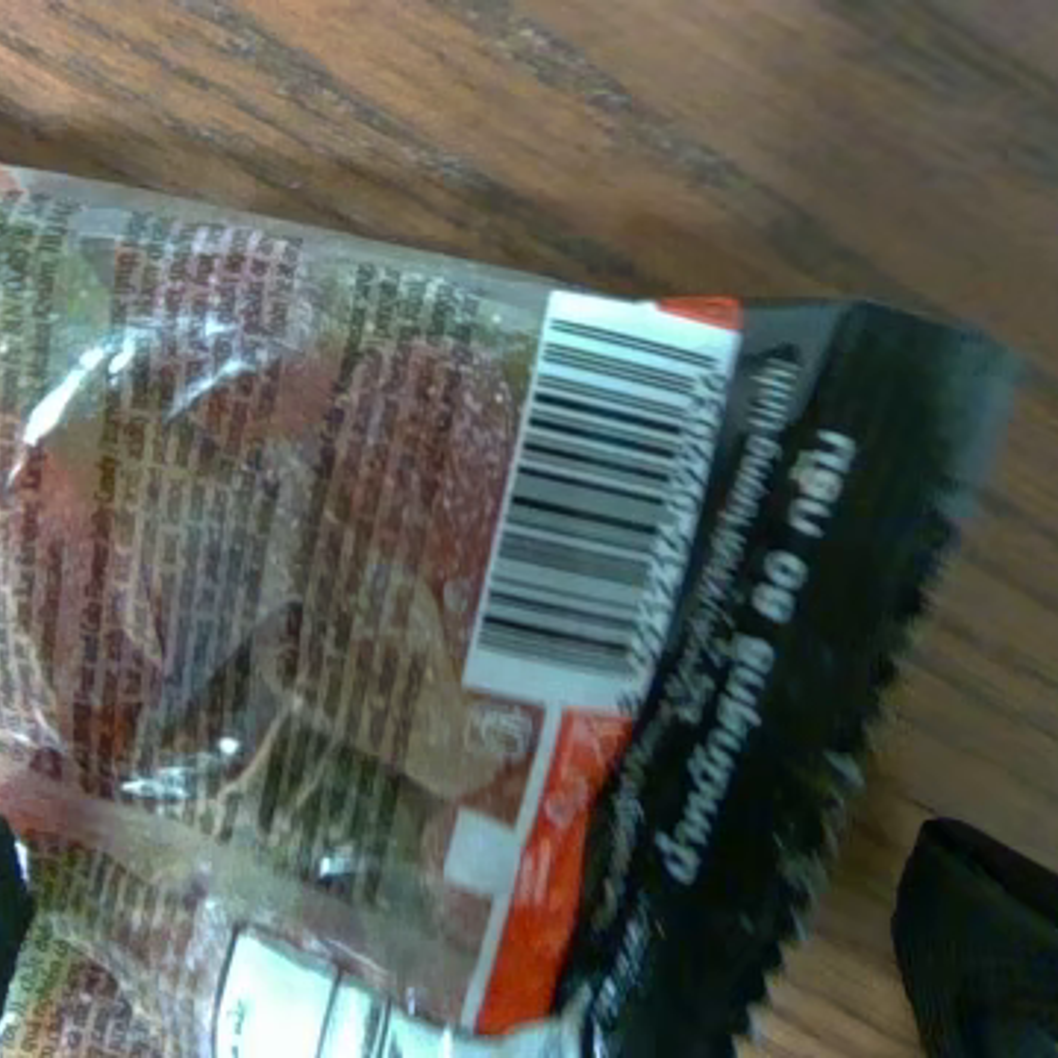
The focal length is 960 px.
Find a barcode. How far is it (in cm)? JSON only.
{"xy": [624, 409], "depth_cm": 7.5}
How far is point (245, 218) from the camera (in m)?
0.091
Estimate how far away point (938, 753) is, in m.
0.101
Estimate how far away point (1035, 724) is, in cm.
10.0
